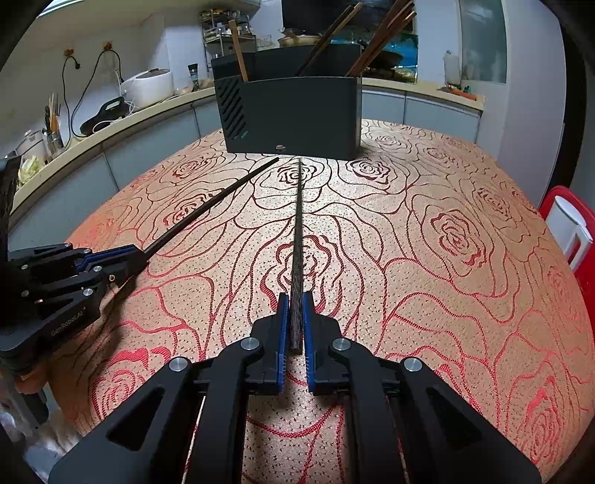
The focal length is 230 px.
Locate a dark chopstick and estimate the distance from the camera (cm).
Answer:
[298, 238], 17.3 cm

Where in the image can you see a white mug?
(571, 227)

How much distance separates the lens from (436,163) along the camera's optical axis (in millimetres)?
287

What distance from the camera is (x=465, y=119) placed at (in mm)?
730

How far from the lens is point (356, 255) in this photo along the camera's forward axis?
0.158 m

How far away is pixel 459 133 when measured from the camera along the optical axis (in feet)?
2.591

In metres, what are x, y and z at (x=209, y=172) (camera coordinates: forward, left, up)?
(0.288, 0.120, 0.095)

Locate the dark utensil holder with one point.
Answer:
[294,115]

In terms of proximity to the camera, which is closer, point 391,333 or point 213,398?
point 213,398

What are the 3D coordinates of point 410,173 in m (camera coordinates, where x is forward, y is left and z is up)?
(0.259, -0.144, 0.087)

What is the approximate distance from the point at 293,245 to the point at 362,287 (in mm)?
60

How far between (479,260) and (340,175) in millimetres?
173

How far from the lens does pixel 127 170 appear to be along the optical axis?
57.6 centimetres

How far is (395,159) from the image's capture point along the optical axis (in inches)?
11.48

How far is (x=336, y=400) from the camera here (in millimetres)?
88

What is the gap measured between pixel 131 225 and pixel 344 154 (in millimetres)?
279

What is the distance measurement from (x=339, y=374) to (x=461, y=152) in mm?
468

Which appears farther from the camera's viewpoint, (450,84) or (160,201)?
(450,84)

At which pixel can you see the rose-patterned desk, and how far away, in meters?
(446, 242), 0.162 meters

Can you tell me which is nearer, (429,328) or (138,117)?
(429,328)

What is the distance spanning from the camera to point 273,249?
0.168 meters
